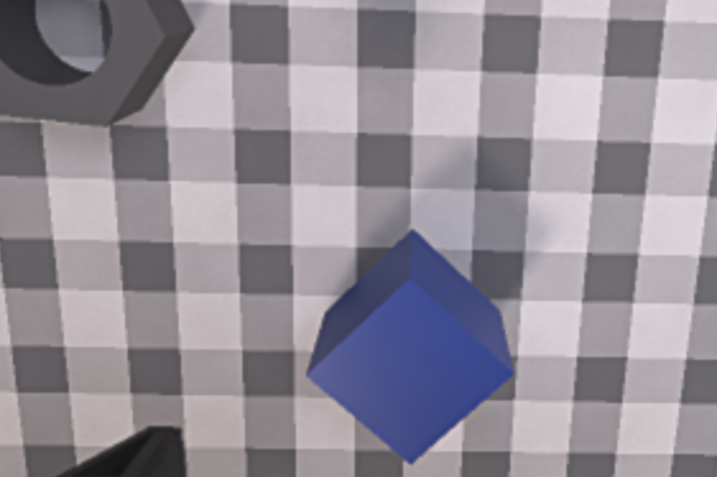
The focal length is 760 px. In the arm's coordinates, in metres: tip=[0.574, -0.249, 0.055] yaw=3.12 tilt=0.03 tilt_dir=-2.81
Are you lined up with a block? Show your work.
Block: at (412, 348)
Going straight down, the gripper lands at: (454, 267)
Error right in the image ≈ -0.010 m
Error up in the image ≈ -0.005 m
Image right, in the arm's axes = (cos(yaw), sin(yaw)) = (cos(3.12), sin(3.12)) = (-1.000, 0.022)
Image up, in the arm's axes = (-sin(yaw), cos(yaw)) = (-0.022, -1.000)
Move = error right × image right + error up × image up = -0.010 × (-1.000, 0.022) + (-0.005) × (-0.022, -1.000) = (0.010, 0.005) m
Goal = tip + move = (0.574, -0.249) + (0.010, 0.005) = (0.584, -0.244) m
Length of the move = √(0.010² + 0.005²) = 0.011 m
Lined up (within 0.02 m)? 0.011 < 0.02, so yes
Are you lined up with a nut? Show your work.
Nut: at (11, 34)
Going straight down, the gripper lands at: (454, 267)
Error right in the image ≈ -0.091 m
Error up in the image ≈ 0.055 m
Image right, in the arm's axes = (cos(yaw), sin(yaw)) = (cos(3.12), sin(3.12)) = (-1.000, 0.022)
Image up, in the arm's axes = (-sin(yaw), cos(yaw)) = (-0.022, -1.000)
Move = error right × image right + error up × image up = -0.091 × (-1.000, 0.022) + 0.055 × (-0.022, -1.000) = (0.090, -0.057) m
Goal = tip + move = (0.574, -0.249) + (0.090, -0.057) = (0.664, -0.306) m
Length of the move = √(0.090² + (-0.057)²) = 0.107 m
Lined up (within 0.02 m)? 0.107 ≥ 0.02, so no
